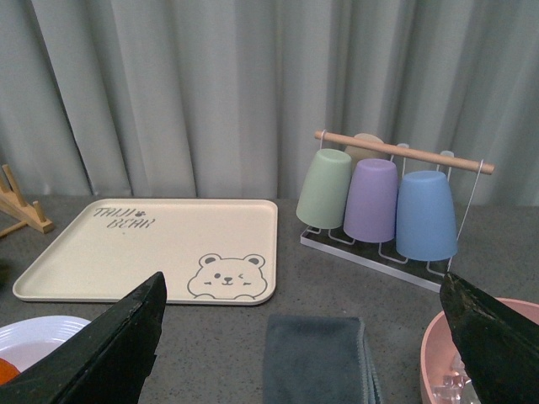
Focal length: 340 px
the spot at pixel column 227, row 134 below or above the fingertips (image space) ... above
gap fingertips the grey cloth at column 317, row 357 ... 12.4 inches
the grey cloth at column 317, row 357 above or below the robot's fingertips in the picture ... below
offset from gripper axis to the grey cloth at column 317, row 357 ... 1.7 inches right, then 10.5 inches down
